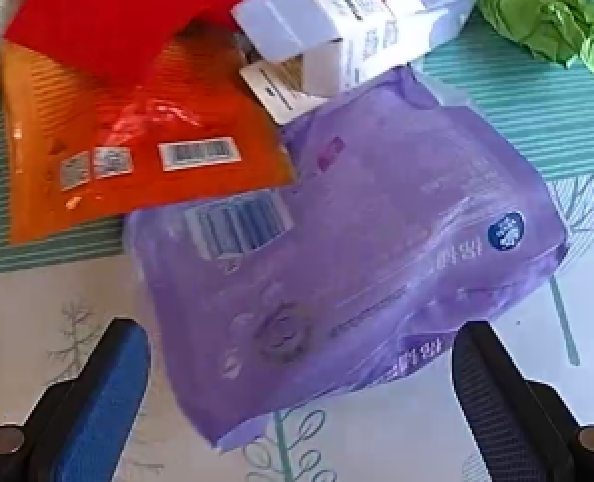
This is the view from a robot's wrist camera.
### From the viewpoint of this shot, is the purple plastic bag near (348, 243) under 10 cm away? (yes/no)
no

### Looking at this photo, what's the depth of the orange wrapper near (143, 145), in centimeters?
20.3 cm

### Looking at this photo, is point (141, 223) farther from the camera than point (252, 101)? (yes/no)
no

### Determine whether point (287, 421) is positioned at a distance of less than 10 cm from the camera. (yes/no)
no

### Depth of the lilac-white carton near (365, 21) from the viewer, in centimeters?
21.4 cm

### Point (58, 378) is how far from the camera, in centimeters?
22.8 cm

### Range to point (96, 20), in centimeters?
20.6 cm

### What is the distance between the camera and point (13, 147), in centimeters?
20.6 cm

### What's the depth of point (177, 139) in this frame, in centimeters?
20.9 cm

